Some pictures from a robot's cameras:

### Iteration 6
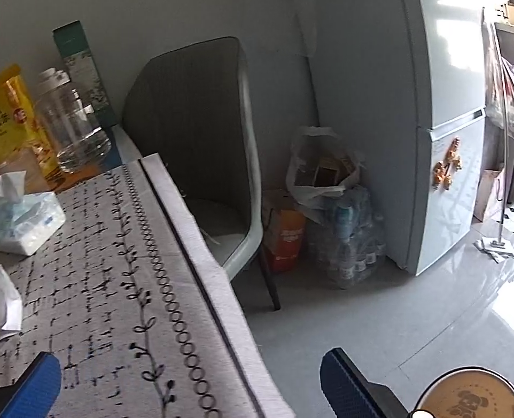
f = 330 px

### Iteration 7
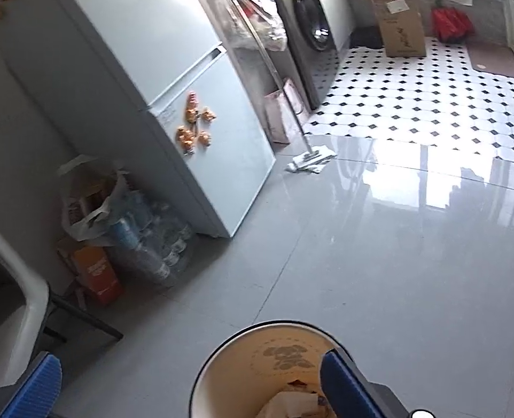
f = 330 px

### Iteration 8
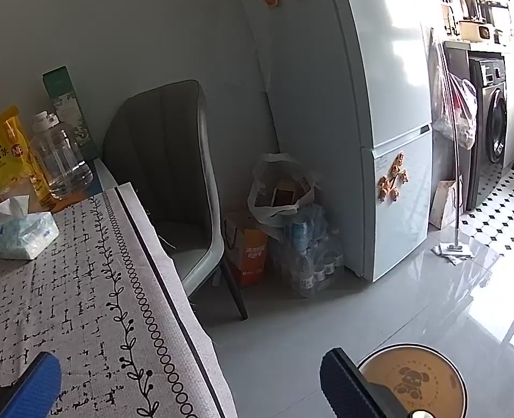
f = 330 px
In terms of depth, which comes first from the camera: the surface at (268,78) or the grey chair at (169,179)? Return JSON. {"answer": "grey chair at (169,179)"}
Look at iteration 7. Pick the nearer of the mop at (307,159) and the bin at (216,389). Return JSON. {"answer": "bin"}
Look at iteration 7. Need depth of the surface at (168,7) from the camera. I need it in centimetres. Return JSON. {"answer_cm": 85.5}
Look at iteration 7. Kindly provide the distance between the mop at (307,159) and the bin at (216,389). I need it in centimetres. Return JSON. {"answer_cm": 110.2}
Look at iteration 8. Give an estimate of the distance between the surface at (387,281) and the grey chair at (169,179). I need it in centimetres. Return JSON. {"answer_cm": 96.9}
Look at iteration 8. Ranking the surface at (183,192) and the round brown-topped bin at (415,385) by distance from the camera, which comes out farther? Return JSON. {"answer": "surface at (183,192)"}
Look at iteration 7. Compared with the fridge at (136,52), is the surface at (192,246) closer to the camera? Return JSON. {"answer": false}
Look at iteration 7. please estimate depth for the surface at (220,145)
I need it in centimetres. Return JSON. {"answer_cm": 109.7}
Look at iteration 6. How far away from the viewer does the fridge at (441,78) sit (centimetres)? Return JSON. {"answer_cm": 78.8}
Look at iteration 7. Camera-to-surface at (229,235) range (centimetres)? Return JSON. {"answer_cm": 118.6}
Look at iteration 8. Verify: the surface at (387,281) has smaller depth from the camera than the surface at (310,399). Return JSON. {"answer": false}
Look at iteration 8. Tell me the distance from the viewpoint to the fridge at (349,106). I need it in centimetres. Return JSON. {"answer_cm": 102.3}
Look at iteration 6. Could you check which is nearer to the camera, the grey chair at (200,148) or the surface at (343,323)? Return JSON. {"answer": "grey chair at (200,148)"}
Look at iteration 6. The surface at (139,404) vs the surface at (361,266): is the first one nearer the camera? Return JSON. {"answer": true}
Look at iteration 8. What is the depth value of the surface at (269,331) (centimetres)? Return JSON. {"answer_cm": 117.3}
